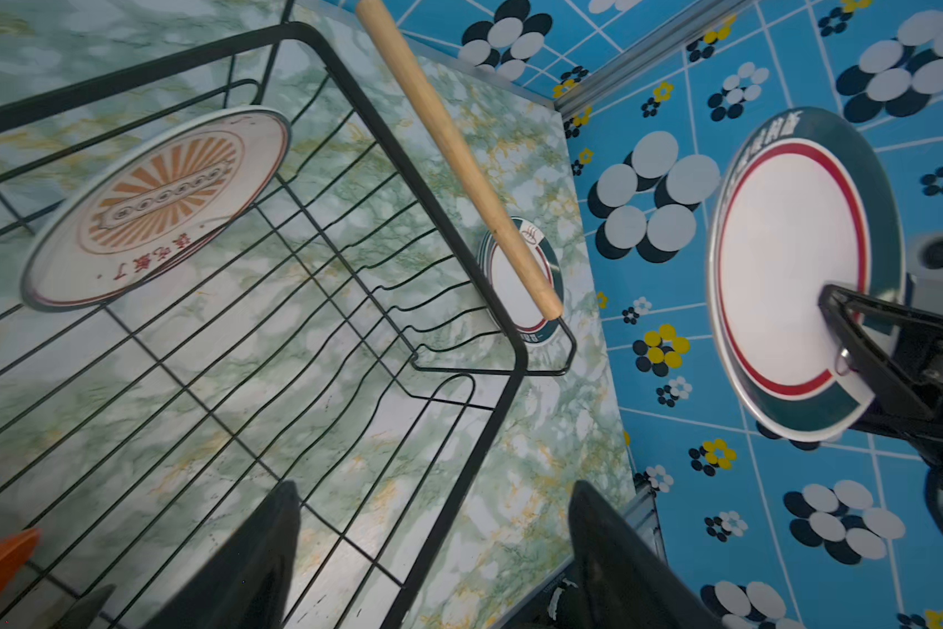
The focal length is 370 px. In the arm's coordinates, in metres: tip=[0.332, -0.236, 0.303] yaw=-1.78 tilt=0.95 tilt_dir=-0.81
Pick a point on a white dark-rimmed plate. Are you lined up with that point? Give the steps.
White dark-rimmed plate: at (184, 183)
Where the gripper would land, going straight down: (217, 431)
Gap right in the picture ≈ -0.055 m
Gap up in the picture ≈ 0.152 m
Picture right, in the arm's axes = (cos(yaw), sin(yaw)) = (cos(-1.78), sin(-1.78)) = (-0.208, -0.978)
Picture up, in the arm's axes = (-sin(yaw), cos(yaw)) = (0.978, -0.208)
Move = gap right × picture right + gap up × picture up = -0.055 × (-0.208, -0.978) + 0.152 × (0.978, -0.208) = (0.160, 0.022) m
New position = tip + move = (0.332, -0.236) + (0.160, 0.022) = (0.492, -0.214) m
Length of the move = √(0.160² + 0.022²) = 0.162 m
Lined up (within 0.02 m)? 0.162 ≥ 0.02, so no
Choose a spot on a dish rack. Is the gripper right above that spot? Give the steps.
Dish rack: at (433, 345)
Where the gripper would land, going straight down: (217, 431)
Gap right in the picture ≈ 0.227 m
Gap up in the picture ≈ 0.082 m
Picture right, in the arm's axes = (cos(yaw), sin(yaw)) = (cos(-1.78), sin(-1.78)) = (-0.208, -0.978)
Picture up, in the arm's axes = (-sin(yaw), cos(yaw)) = (0.978, -0.208)
Move = gap right × picture right + gap up × picture up = 0.227 × (-0.208, -0.978) + 0.082 × (0.978, -0.208) = (0.033, -0.239) m
New position = tip + move = (0.332, -0.236) + (0.033, -0.239) = (0.365, -0.475) m
Length of the move = √(0.033² + (-0.239)²) = 0.241 m
Lined up (within 0.02 m)? 0.241 ≥ 0.02, so no
